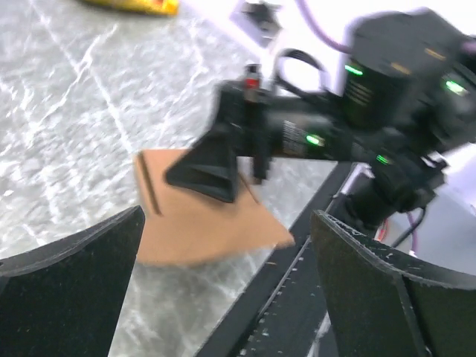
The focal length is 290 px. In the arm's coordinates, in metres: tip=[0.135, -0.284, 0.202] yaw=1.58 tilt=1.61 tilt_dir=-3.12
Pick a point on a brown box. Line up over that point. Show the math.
Brown box: at (192, 228)
Where the gripper would land: (158, 319)
Error right in the picture ≈ 0.005 m
Error up in the picture ≈ 0.055 m
Picture right, in the arm's axes = (cos(yaw), sin(yaw)) = (cos(1.58), sin(1.58)) = (-0.009, 1.000)
Picture up, in the arm's axes = (-sin(yaw), cos(yaw)) = (-1.000, -0.009)
Move = error right * picture right + error up * picture up = 0.005 * (-0.009, 1.000) + 0.055 * (-1.000, -0.009) = (-0.055, 0.005) m
Goal = tip + move = (0.135, -0.284) + (-0.055, 0.005) = (0.080, -0.279) m
Length of the move = sqrt((-0.055)^2 + 0.005^2) = 0.055 m
Lined up before the move (within 0.02 m)? 0.055 >= 0.02, so no
